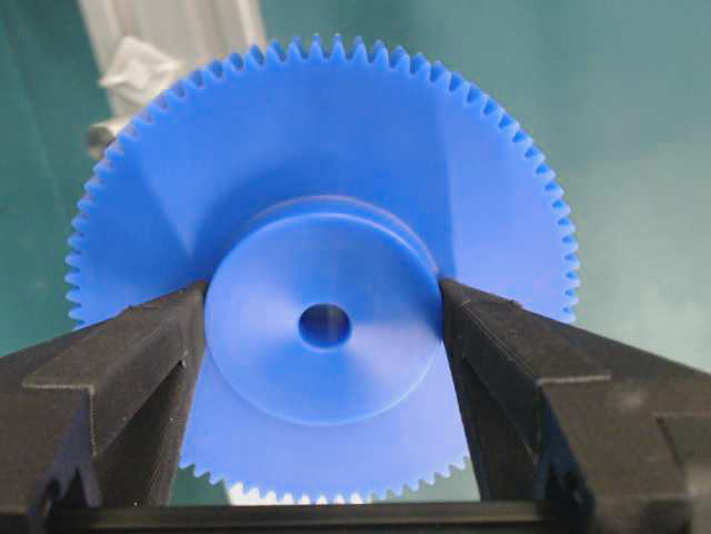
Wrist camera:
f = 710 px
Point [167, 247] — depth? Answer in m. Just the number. 0.171
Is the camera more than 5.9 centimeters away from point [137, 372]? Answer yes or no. yes
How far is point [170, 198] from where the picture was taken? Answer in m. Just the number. 0.167
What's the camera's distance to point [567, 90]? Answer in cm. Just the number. 29.0
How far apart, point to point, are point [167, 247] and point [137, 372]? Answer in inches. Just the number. 2.3
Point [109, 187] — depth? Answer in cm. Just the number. 16.6
